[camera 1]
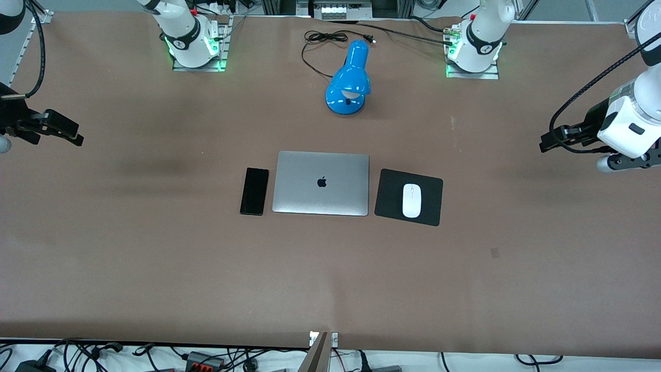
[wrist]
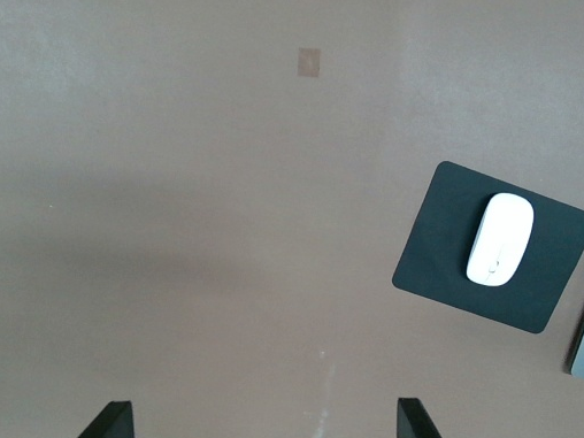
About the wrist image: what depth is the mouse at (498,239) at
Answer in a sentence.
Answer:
Looking through the camera, the mouse at (498,239) is about 0.516m away.
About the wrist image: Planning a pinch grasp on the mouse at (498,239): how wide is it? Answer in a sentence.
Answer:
To grasp the mouse at (498,239), the gripper must open about 0.060m.
